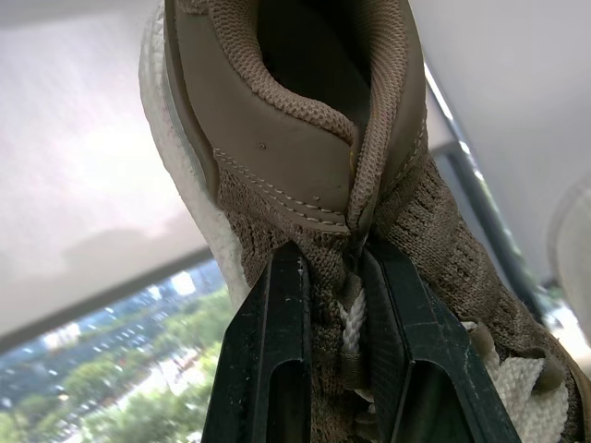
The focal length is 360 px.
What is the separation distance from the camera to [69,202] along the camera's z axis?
0.633 meters

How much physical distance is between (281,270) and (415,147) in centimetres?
4.3

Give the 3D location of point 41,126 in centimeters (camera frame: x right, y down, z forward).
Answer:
(-45.7, -16.4, 63.5)

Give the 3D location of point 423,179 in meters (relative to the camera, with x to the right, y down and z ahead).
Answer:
(0.035, -0.011, 0.102)

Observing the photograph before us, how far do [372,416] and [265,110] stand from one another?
2.93 inches

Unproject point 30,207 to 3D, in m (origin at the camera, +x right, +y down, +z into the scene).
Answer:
(-0.455, -0.021, 0.608)

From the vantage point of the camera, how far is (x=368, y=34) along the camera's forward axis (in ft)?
0.284

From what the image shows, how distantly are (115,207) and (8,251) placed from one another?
6.86 inches

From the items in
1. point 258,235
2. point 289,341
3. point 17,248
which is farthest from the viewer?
point 17,248

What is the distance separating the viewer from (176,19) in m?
0.086

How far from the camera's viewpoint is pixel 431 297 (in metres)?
0.070

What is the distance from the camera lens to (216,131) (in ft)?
0.295

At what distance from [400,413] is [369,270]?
2.7 centimetres

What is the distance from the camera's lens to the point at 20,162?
61.7cm

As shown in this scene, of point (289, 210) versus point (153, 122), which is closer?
point (289, 210)

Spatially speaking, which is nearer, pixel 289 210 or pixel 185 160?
pixel 289 210

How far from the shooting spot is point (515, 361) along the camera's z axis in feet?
0.295

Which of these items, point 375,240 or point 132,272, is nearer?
point 375,240

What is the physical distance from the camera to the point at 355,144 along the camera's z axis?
76 mm

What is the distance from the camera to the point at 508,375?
9.0 cm

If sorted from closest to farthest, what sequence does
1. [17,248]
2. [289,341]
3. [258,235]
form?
[289,341]
[258,235]
[17,248]

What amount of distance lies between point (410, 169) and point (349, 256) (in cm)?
2.8
